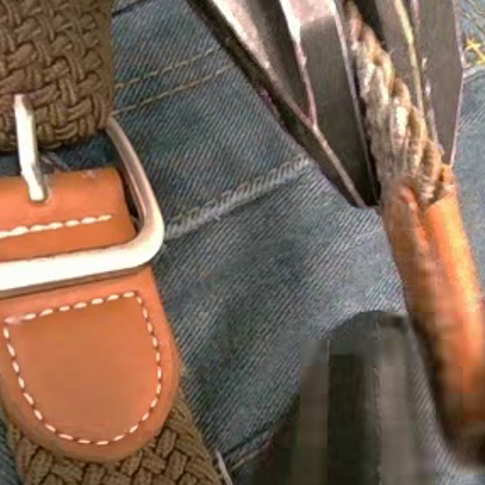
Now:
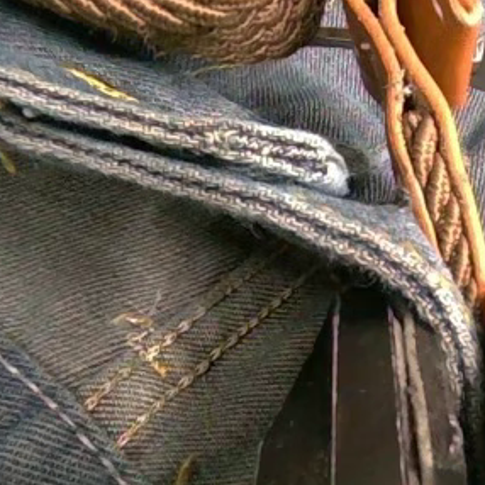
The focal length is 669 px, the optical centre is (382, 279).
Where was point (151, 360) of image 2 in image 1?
moved
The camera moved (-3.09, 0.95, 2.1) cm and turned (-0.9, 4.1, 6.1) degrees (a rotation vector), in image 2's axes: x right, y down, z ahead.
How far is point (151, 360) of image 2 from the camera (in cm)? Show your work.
Match in image 1: it moved, so can't triangulate
Depth ≈ 9.8 cm
